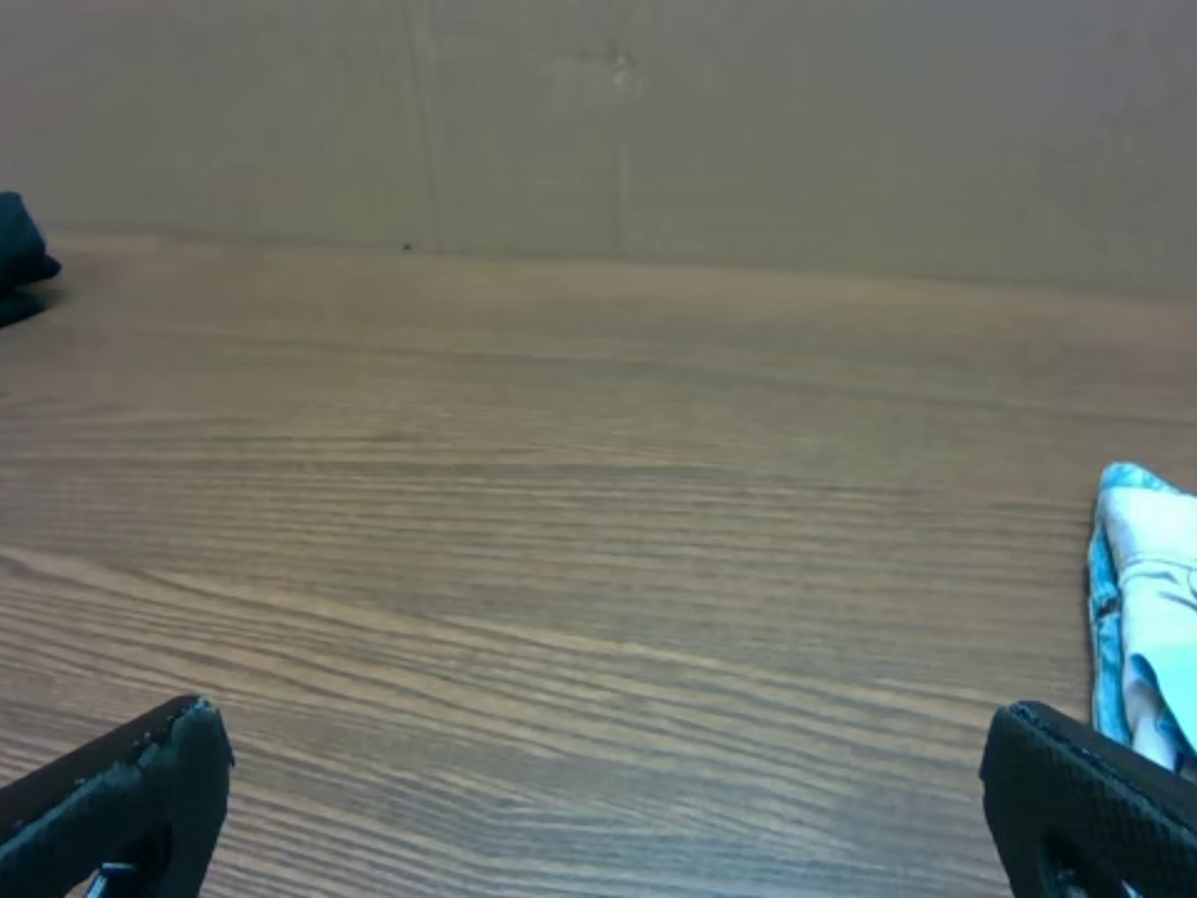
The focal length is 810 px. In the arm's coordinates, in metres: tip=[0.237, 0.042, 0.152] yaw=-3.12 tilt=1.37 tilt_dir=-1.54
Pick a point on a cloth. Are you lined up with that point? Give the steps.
Cloth: pixel (1190, 552)
Where the gripper would land if it went straight down: below the picture
Error right in the picture ≈ 0.215 m
Error up in the picture ≈ 0.164 m
Picture right, in the arm's axes = (cos(yaw), sin(yaw)) = (cos(-3.12), sin(-3.12)) = (-1.000, -0.022)
Picture up, in the arm's axes = (-sin(yaw), cos(yaw)) = (0.022, -1.000)
Move = error right × picture right + error up × picture up = 0.215 × (-1.000, -0.022) + 0.164 × (0.022, -1.000) = (-0.211, -0.169) m
New position = tip + move = (0.237, 0.042) + (-0.211, -0.169) = (0.026, -0.127) m
Distance to move = √((-0.211)² + (-0.169)²) = 0.270 m
Lined up (within 0.02 m)? 0.270 ≥ 0.02, so no
